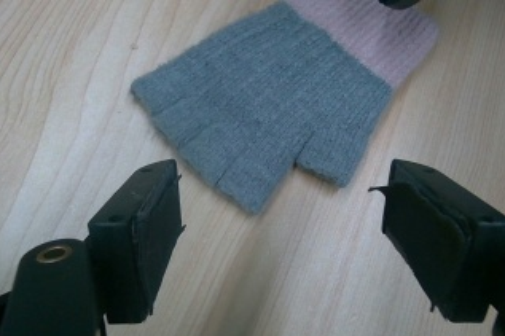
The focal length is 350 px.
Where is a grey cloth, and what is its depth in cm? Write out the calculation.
Pixel: (265, 102)
Opposite edges: (205, 40), (346, 182)
Size in pixels = √((346 − 205)² + (182 − 40)²) = 200 px
Physical size ≈ 11.1 cm
Depth = focal length × physical size / size in pixels = 350 × 11.1 / 200 = 19.4 cm
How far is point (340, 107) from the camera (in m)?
0.189
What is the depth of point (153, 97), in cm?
17.9
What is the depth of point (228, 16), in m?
0.203
